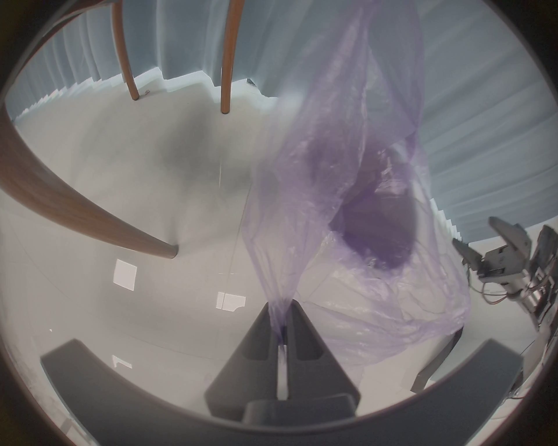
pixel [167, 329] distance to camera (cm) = 23.7
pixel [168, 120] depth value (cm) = 32.5
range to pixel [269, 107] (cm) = 44.6
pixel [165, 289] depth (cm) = 25.7
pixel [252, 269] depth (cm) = 32.9
